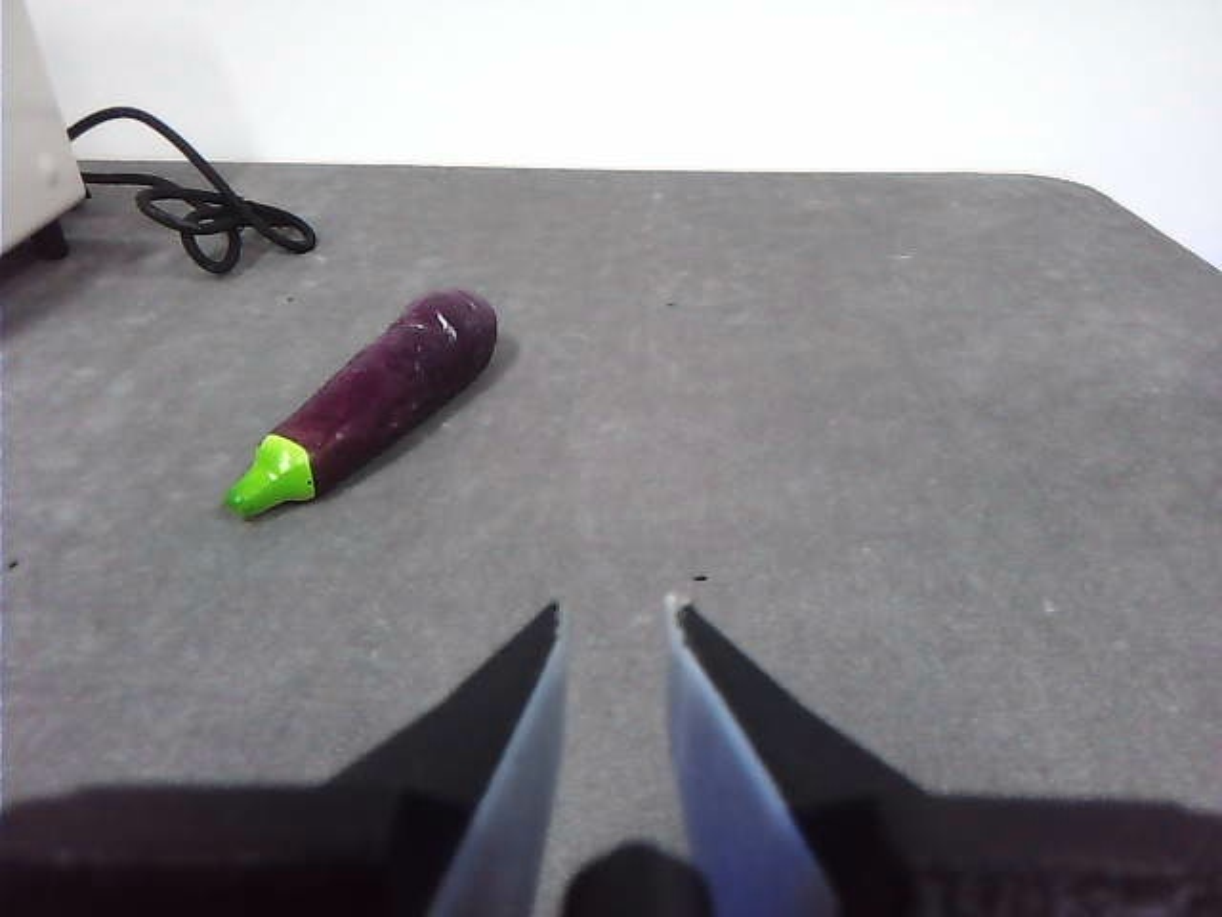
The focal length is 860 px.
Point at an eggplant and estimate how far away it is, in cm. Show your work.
Position in the image: (426, 358)
Edges: (333, 377), (392, 442)
Size in pixels = √((392 - 333)² + (442 - 377)²) = 88 px
Real size ≈ 3.6 cm
Depth = focal length × real size / size in pixels = 860 × 3.6 / 88 = 35.2 cm
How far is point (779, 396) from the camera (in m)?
0.423
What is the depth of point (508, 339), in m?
0.469
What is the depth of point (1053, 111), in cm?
71.6
